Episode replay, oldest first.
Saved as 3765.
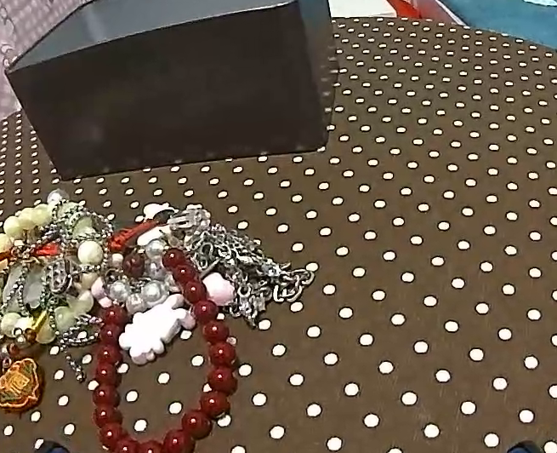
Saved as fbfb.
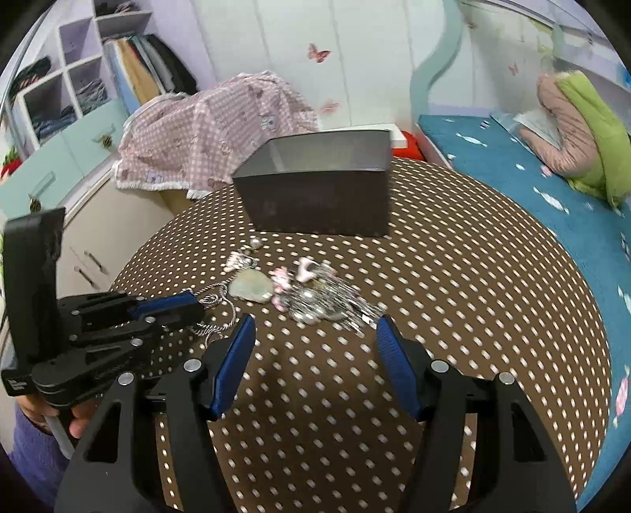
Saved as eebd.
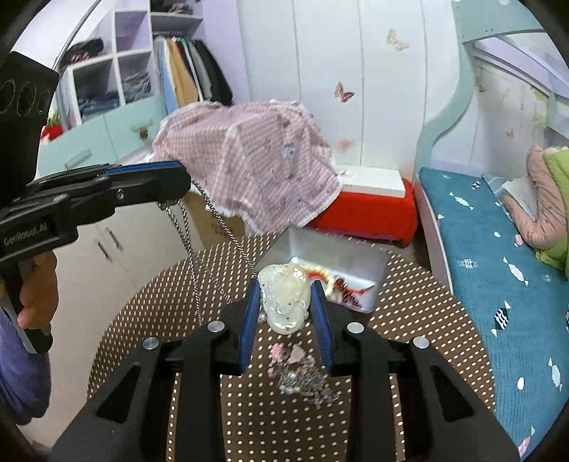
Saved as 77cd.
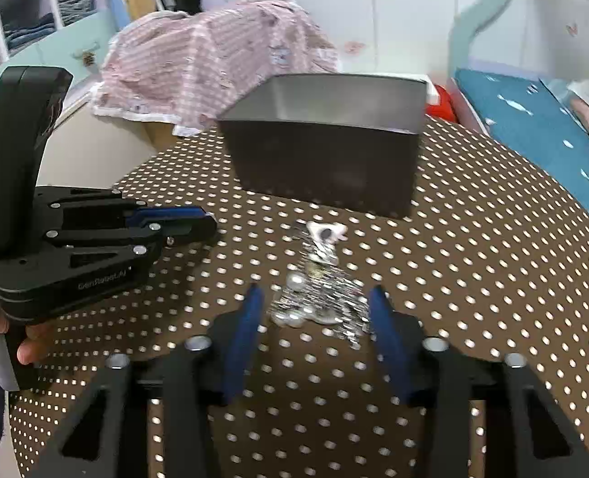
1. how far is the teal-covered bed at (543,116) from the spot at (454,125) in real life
About 983 mm
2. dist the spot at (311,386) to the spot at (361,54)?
About 1457 mm
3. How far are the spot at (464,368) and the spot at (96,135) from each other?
About 1055 mm
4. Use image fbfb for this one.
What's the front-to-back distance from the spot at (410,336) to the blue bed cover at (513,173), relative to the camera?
About 531 mm
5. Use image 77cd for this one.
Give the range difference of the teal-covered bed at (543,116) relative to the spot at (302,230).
About 500 mm
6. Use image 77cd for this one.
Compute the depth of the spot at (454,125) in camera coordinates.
About 249 mm
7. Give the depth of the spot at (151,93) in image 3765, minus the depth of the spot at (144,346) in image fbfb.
110 mm
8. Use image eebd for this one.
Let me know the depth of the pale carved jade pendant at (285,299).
About 118 mm
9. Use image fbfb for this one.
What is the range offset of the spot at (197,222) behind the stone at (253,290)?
About 112 mm
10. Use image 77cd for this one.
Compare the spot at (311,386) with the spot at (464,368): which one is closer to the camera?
The spot at (464,368)
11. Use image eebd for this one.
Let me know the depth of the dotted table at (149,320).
About 272 mm
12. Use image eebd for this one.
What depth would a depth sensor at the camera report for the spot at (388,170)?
About 1299 mm
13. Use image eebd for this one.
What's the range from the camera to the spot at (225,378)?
About 206 mm
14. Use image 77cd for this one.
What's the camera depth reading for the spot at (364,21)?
About 1008 mm
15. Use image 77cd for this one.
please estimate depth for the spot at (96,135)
About 731 mm
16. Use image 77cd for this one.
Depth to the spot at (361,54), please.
About 1149 mm
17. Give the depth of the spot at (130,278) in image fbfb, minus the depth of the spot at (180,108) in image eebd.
-651 mm
